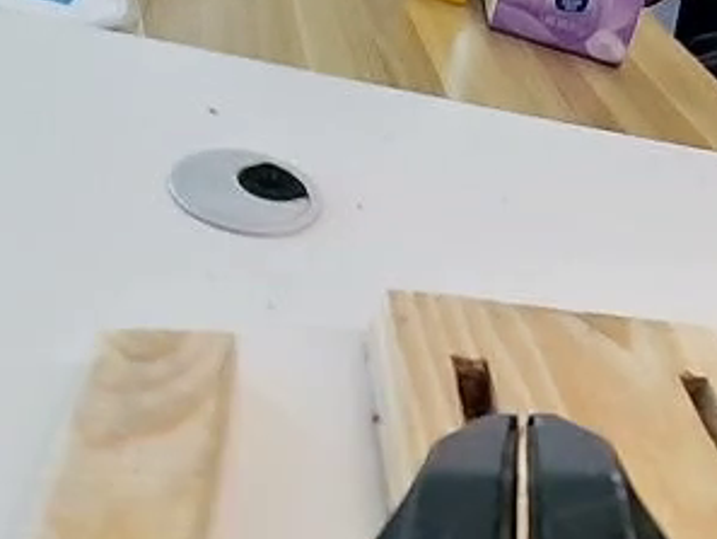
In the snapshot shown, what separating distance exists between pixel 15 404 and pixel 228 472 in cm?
6.1

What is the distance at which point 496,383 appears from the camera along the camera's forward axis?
22.8 centimetres

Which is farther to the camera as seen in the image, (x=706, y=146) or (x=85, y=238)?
(x=706, y=146)

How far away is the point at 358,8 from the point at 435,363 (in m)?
0.407

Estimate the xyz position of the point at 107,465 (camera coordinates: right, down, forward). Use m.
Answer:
(-0.062, 0.050, 0.196)

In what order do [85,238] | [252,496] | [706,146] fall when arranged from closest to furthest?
1. [252,496]
2. [85,238]
3. [706,146]

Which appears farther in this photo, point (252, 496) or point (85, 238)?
point (85, 238)

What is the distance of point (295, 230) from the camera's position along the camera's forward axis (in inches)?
12.41

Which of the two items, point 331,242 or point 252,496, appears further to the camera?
point 331,242

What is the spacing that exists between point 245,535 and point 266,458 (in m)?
0.027

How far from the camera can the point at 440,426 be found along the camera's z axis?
20.9cm

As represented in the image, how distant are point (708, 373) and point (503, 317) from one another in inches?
3.16

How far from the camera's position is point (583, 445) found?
0.076m

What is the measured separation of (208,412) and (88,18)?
303 millimetres

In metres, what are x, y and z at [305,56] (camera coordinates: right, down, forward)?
(-0.029, -0.129, 0.487)

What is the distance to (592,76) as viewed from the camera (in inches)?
23.15

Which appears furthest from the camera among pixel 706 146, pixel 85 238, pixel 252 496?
pixel 706 146

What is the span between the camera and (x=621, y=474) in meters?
0.071

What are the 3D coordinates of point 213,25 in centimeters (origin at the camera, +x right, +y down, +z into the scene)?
(-8.3, -14.4, 48.9)

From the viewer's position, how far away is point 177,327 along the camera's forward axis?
25.9 centimetres

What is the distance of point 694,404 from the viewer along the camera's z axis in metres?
0.246

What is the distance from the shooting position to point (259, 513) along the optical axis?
0.206 meters

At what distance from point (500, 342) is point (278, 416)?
0.077 meters
